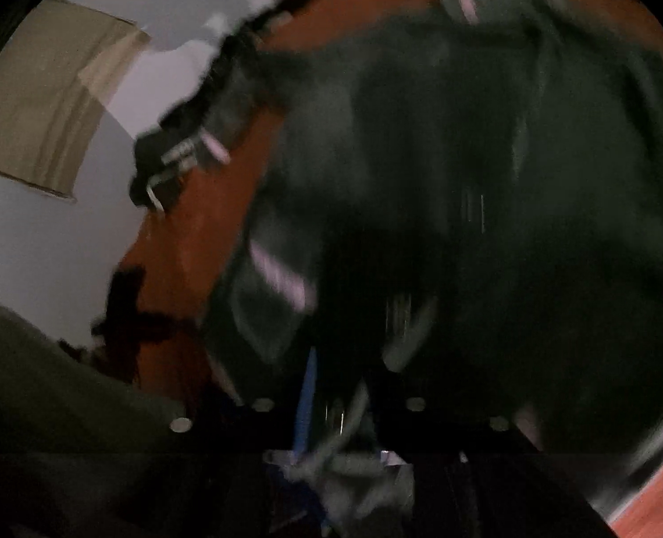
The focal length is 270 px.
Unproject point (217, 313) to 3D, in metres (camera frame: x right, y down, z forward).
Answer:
(-0.171, 0.066, 0.384)

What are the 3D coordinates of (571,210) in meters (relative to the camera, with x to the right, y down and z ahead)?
(0.180, -0.046, 0.144)

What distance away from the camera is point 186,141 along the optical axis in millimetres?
659

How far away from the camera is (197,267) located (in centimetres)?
47.4

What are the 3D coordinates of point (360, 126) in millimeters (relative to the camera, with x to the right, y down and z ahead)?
(31, -157, 272)

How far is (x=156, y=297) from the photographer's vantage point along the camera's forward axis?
451mm

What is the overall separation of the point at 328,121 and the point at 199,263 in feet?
1.114

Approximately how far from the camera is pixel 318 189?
29.0 cm

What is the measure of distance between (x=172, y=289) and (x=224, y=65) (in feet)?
2.356

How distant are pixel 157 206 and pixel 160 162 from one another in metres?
0.150

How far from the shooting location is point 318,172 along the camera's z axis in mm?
295

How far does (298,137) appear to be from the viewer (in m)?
0.326

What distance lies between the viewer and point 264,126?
43.3 cm

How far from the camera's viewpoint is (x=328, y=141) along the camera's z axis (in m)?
0.296

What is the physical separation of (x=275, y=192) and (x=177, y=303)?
0.287 metres

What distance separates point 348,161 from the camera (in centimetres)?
27.3
